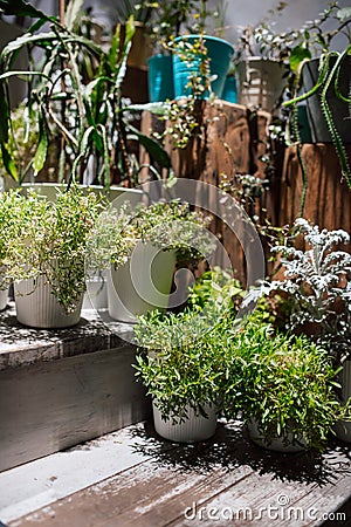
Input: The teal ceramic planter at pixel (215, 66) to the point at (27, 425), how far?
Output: 91 cm
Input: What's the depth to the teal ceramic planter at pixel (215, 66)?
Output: 192 cm
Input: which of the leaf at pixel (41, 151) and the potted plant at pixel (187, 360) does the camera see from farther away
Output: the leaf
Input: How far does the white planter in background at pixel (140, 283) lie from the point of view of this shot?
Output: 170 cm
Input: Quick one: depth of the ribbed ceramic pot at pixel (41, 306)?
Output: 160 cm
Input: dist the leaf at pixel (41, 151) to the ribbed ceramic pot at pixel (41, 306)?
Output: 37 cm
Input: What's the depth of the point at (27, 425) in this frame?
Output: 152 cm
